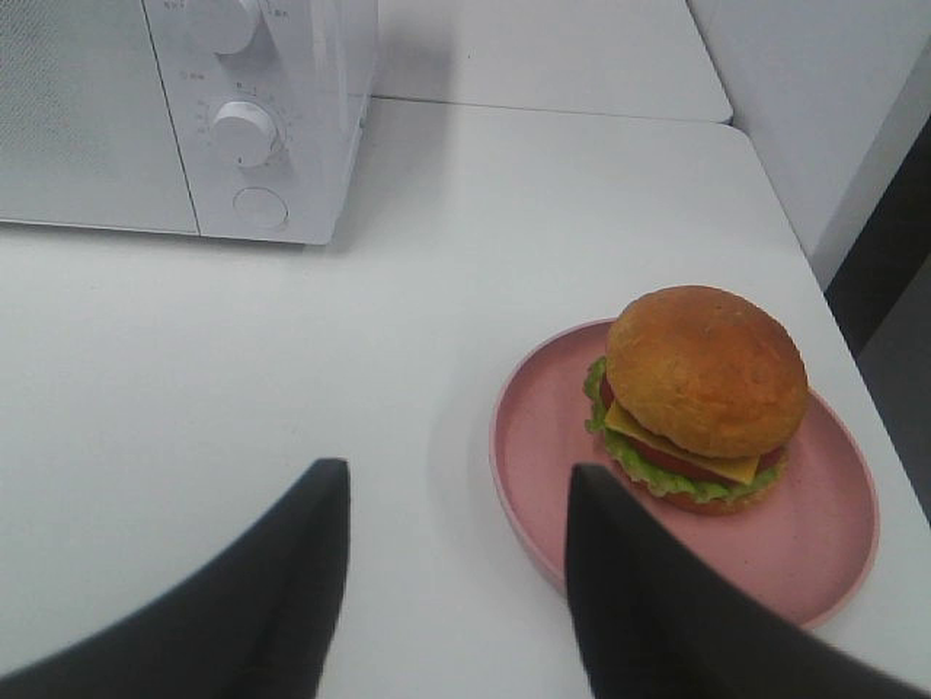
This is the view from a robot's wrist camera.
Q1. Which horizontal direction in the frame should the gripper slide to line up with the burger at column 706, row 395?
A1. right

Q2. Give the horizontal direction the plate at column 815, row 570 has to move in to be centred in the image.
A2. left

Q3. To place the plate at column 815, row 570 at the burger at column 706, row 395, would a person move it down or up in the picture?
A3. up

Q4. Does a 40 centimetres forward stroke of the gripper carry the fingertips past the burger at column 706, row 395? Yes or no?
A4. yes

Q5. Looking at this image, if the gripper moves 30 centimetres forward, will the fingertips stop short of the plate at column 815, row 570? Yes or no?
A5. no

